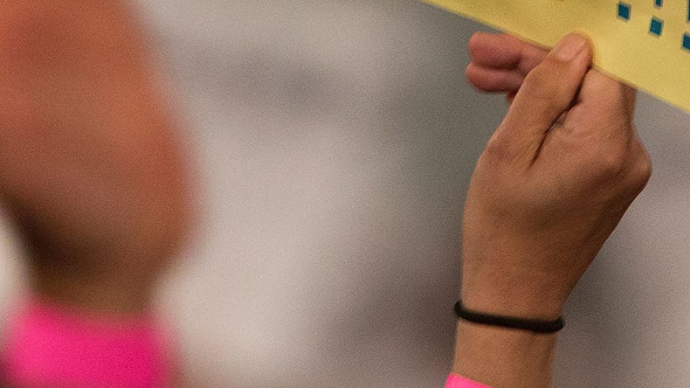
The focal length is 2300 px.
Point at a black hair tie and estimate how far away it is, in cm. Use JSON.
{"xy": [507, 322], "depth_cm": 107.5}
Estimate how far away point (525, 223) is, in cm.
108.0
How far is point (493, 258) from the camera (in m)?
1.080
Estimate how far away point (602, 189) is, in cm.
108.6
